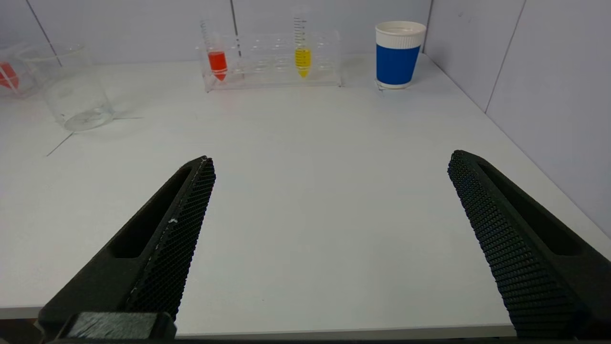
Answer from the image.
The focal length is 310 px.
**What's the distance from my viewpoint to point [106, 47] in centimeters? Just the number.**
66.1

**Distance of point [284, 323] relative to point [106, 47] in centimeters? Just the number.**
71.8

**Quick one: point [115, 273] or point [438, 179], which is farther out from the camera?**
point [438, 179]

**Would you say point [6, 157] is behind point [143, 263], depth-wise, from the camera's view?**
Yes

**Next, the distance between point [347, 155] and point [438, 179]. (Unit: centimeters) Just the number.**
10.5

